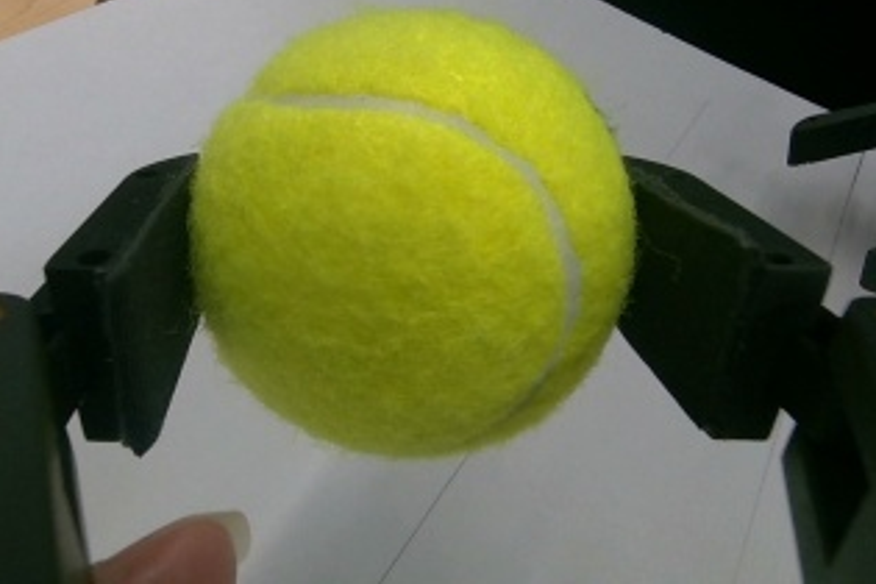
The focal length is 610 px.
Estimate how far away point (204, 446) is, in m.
0.196
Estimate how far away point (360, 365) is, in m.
0.084
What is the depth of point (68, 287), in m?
0.075
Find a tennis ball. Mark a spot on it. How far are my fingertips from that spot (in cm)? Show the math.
Where the fingertips would meet: pixel (390, 224), depth ~ 10.8 cm
Tennis ball: pixel (415, 207), depth ~ 7.6 cm
Forward = object depth - fingertip depth = 7.6 - 10.8 = -3.2 cm
Right of the fingertips ~ 0.2 cm
Down from the fingertips ~ -0.1 cm
Total distance = sqrt(forward**2 + right**2 + down**2) = sqrt((-3.2)**2 + 0.2**2 + (-0.1)**2) = 3.2 cm
